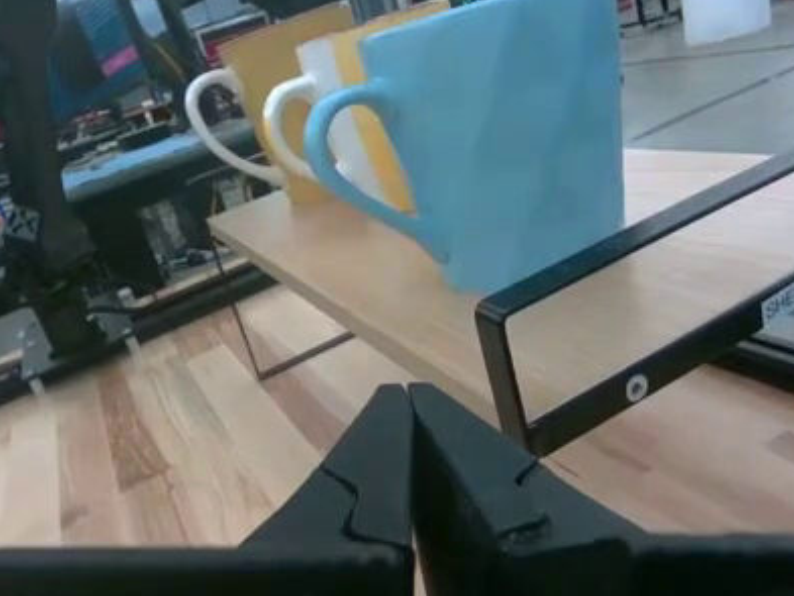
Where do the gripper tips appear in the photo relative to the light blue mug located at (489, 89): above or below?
below
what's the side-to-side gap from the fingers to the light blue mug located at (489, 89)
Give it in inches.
1.4 to the right
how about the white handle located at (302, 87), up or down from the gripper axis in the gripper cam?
up
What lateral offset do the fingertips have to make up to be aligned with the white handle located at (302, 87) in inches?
1.2 to the left
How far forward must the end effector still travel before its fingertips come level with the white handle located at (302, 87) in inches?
10.5
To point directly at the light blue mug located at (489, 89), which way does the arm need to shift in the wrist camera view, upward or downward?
up
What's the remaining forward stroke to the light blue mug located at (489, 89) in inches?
4.5
